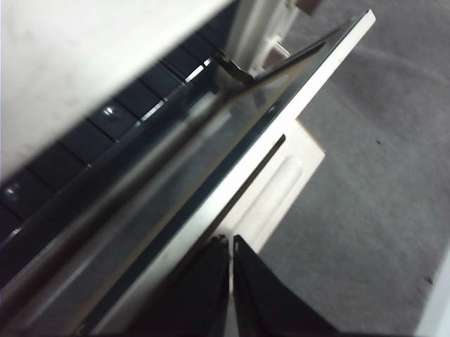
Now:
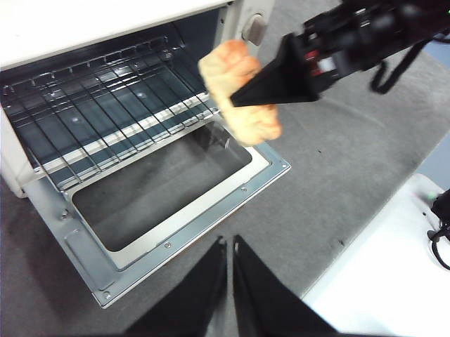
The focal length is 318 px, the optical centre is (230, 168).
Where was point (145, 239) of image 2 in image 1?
out of view
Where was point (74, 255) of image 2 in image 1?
out of view
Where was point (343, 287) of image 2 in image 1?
out of view
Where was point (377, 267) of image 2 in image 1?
out of view
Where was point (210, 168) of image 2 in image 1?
hidden
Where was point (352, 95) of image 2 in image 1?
[402, 38]
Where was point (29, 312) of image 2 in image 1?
out of view
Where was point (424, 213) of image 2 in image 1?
out of view
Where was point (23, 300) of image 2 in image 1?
out of view
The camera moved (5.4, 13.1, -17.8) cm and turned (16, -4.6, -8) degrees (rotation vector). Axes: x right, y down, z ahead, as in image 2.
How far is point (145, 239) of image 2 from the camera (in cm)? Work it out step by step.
Match in image 1: out of view, so can't triangulate
Depth by eye ≈ 34.9 cm
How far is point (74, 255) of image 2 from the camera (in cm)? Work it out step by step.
Match in image 1: out of view, so can't triangulate
Depth by eye ≈ 32.1 cm
